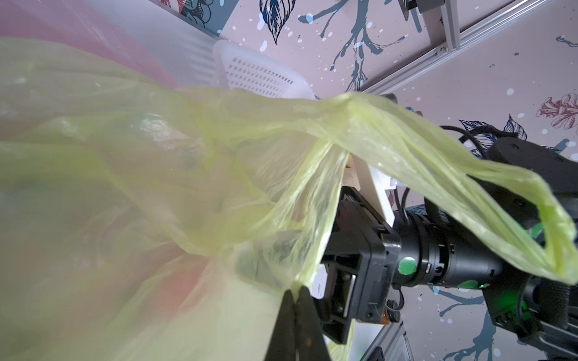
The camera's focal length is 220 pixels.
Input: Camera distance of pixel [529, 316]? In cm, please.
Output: about 15.4 cm
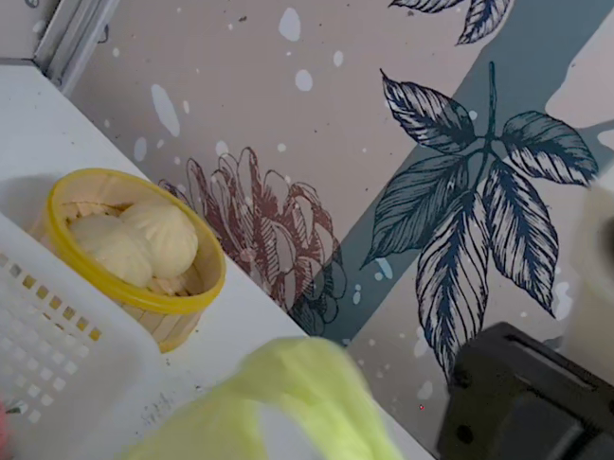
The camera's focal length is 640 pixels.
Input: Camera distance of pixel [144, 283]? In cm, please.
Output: about 58.5 cm
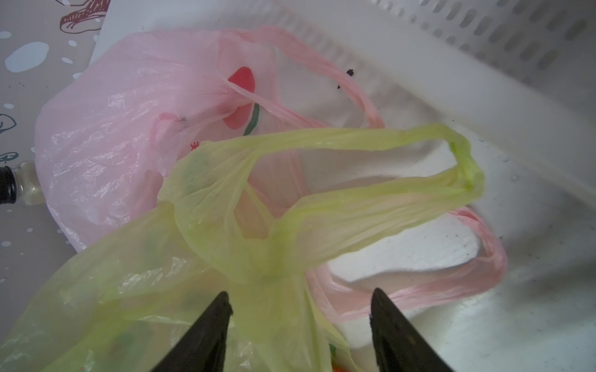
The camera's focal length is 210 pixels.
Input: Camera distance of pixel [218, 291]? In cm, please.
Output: about 17.8 cm
